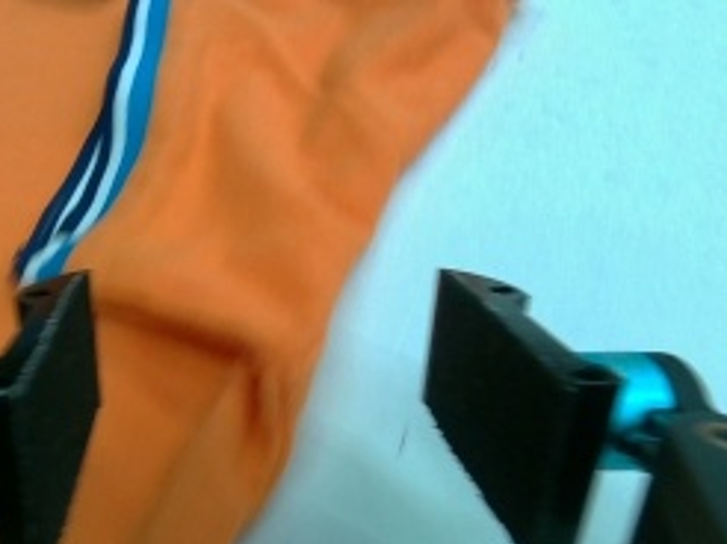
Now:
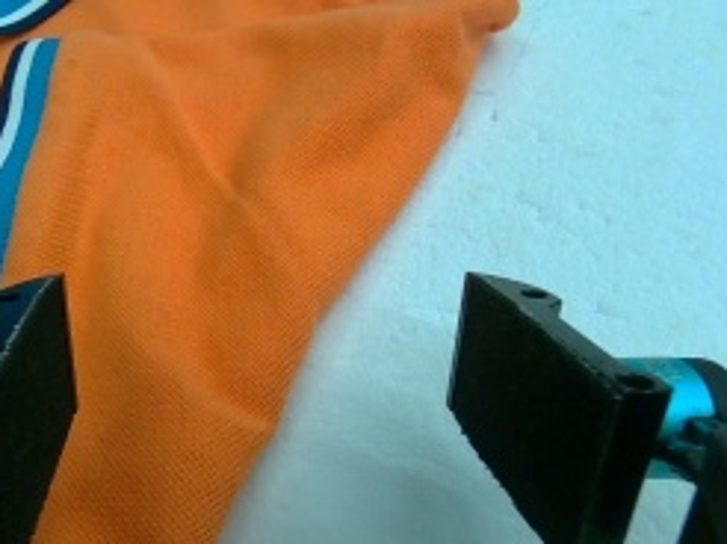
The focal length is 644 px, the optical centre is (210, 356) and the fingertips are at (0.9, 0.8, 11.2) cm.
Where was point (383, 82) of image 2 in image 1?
[439, 22]
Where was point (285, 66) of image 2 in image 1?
[359, 10]
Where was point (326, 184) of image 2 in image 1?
[397, 89]
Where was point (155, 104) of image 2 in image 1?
[254, 33]
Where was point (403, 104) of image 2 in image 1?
[453, 40]
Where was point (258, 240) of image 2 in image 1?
[350, 120]
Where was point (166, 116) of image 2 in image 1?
[265, 42]
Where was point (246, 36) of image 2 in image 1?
out of view
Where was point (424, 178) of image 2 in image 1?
[466, 98]
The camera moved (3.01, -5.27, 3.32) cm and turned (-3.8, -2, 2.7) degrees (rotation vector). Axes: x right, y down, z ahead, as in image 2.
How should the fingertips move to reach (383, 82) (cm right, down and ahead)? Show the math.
In image 1: (439, 22)
Lens distortion: small
Without the rotation = (439, 22) rotated by (3.8, 2, -2.7) degrees = (456, -51)
Disparity in y = -51 - 82 = -133 px
Pixels from centre = -51 - 356 = -407 px
Depth = (focal length × move down - pixels from centre × move ahead) / disparity = (644 × (-5.27) - (-407) × 3.32) / (-133) = (-3393.88 - (-1351.24)) / (-133) = -2042.64 / (-133) = 15.4 cm
Right of the camera = (x - centre x) × depth / focal length = (383 - 210) × 15.4 / 644 = 4.1 cm
Down from the camera = (y - centre y) × depth / focal length = (82 - 356) × 15.4 / 644 = -6.6 cm
From the fingertips = (right, down, depth) - fingertips = (4.1, -6.6, 15.4) - (0.9, 0.8, 11.2) = (3.2, -7.4, 4.2) cm
Between the fingers? no
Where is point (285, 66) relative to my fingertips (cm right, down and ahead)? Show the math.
In image 1: (359, 10)
Lens distortion: small
Without the rotation = (359, 10) rotated by (3.8, 2, -2.7) degrees = (371, -58)
Disparity in y = -58 - 66 = -124 px
Pixels from centre = -58 - 356 = -414 px
Depth = (focal length × move down - pixels from centre × move ahead) / disparity = (644 × (-5.27) - (-414) × 3.32) / (-124) = (-3393.88 - (-1374.48)) / (-124) = -2019.4 / (-124) = 16.3 cm
Right of the camera = (x - centre x) × depth / focal length = (285 - 210) × 16.3 / 644 = 1.9 cm
Down from the camera = (y - centre y) × depth / focal length = (66 - 356) × 16.3 / 644 = -7.3 cm
From the fingertips = (right, down, depth) - fingertips = (1.9, -7.3, 16.3) - (0.9, 0.8, 11.2) = (1.0, -8.1, 5.1) cm
Between the fingers? no
